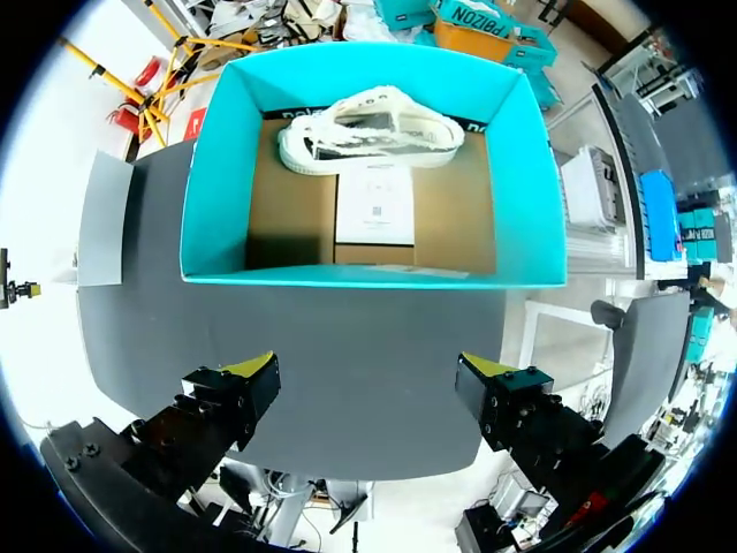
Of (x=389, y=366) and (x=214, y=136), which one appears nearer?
(x=214, y=136)

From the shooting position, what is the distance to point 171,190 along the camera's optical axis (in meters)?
0.341

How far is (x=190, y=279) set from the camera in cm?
19.3

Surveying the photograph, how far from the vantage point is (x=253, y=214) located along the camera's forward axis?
0.342 metres

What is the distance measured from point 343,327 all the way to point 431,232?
19.0cm

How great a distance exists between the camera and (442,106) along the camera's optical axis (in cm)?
29.7

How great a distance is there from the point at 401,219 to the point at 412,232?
2.5cm

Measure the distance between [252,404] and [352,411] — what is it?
1.071 ft

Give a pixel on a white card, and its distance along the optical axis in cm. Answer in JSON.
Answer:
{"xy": [375, 205], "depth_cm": 34.8}

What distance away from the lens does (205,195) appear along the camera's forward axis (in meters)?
0.222

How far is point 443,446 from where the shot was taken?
0.358 metres

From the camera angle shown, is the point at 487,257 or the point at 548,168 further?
the point at 487,257

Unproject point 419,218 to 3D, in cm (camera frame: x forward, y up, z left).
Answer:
(34.8, 8.1, -7.2)

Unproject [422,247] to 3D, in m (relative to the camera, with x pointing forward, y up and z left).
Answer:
(0.348, 0.038, -0.075)

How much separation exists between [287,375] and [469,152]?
1.533ft

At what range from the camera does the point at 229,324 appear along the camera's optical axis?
347 millimetres

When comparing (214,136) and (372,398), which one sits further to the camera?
(372,398)

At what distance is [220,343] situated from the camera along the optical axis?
0.348 metres
